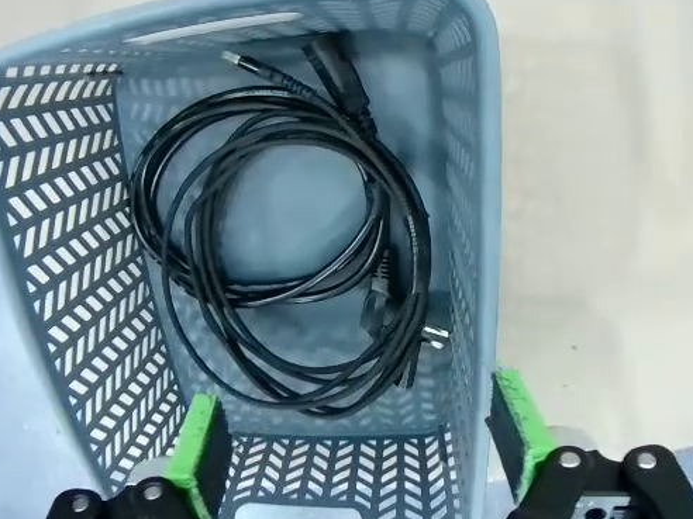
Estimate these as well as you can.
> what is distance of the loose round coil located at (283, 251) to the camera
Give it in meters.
0.320 m
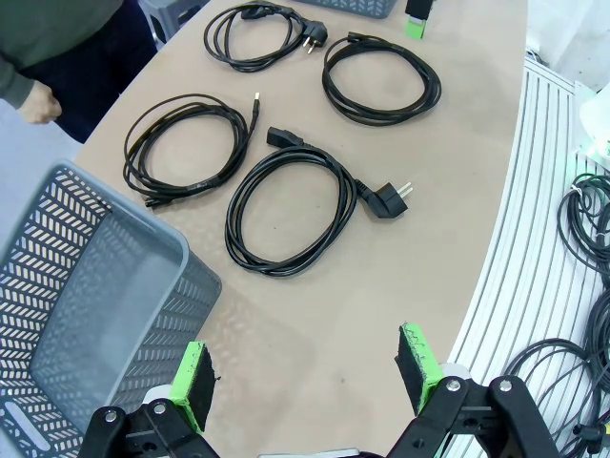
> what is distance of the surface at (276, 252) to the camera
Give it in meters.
0.389 m
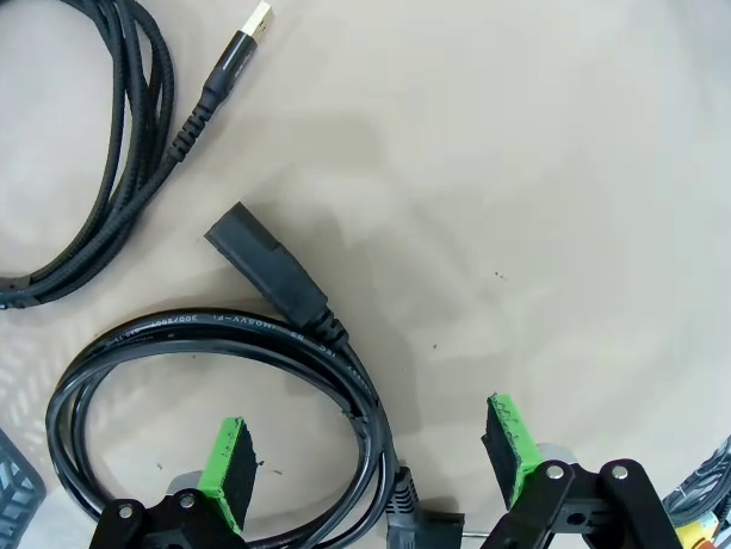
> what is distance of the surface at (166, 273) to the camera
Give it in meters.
0.149 m
